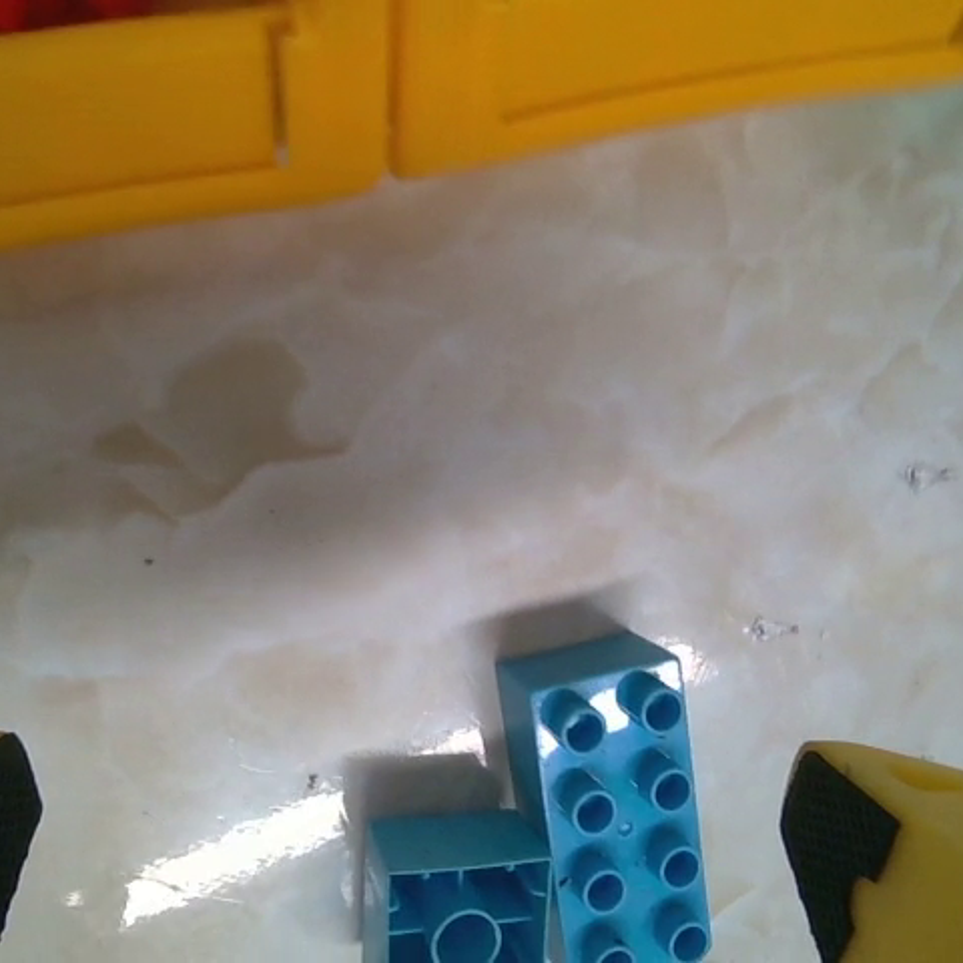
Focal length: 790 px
From the end effector fingertips to the long blue lego near (594, 711) it is 6.1 cm.
Horizontally, the blue brick near (460, 881) is offset from the gripper to the right.
Depth-wise, along the approach, the blue brick near (460, 881) lies in front of the fingers by 3.1 cm.
